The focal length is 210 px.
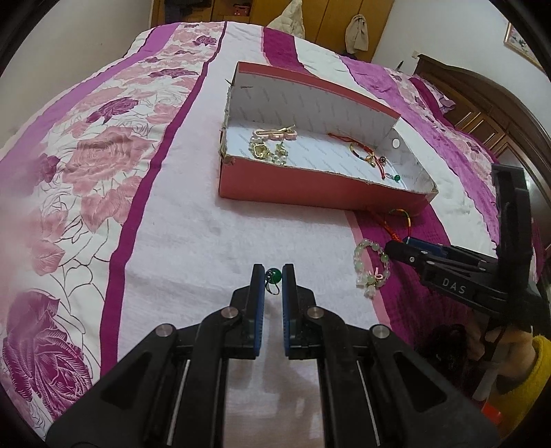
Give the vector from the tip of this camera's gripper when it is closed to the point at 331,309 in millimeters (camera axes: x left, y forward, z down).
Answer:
(-45, 13, 33)

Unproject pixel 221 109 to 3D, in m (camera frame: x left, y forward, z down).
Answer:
(0.076, 0.283, -0.166)

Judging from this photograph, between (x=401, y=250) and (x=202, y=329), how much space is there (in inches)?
7.14

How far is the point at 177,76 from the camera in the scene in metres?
0.34

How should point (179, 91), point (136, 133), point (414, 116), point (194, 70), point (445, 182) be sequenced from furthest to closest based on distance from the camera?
point (414, 116)
point (194, 70)
point (445, 182)
point (179, 91)
point (136, 133)

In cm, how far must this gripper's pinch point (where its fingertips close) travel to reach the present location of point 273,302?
2.4

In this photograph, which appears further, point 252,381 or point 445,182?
point 445,182

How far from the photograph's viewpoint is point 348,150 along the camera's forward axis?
29.8cm

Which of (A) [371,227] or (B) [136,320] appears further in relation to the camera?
(A) [371,227]

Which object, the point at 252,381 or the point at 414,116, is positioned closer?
the point at 252,381

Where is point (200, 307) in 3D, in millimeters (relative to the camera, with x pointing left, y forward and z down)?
(46, 124, 58)

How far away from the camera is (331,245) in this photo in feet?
0.59

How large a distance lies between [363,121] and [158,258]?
33.6 centimetres

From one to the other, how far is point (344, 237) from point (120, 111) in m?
0.35

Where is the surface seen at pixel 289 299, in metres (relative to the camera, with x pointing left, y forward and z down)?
(-0.008, 0.086, 0.034)

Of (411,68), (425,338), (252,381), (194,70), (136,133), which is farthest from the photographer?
(411,68)

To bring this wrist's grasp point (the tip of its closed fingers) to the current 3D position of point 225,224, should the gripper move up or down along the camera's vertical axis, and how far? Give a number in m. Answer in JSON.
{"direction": "up", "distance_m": 0.030}

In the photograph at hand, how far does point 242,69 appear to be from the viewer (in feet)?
0.71

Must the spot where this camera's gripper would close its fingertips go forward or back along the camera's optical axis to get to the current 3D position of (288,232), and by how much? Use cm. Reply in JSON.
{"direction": "forward", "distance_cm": 4.8}

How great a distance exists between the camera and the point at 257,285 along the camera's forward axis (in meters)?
0.10

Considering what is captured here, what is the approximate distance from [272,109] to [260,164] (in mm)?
166

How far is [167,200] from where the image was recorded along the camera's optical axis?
168 mm

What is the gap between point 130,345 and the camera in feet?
0.31

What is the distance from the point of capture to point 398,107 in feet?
2.39

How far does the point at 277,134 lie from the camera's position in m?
0.26

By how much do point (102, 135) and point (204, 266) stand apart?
0.755ft

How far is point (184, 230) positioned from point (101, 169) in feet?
0.44
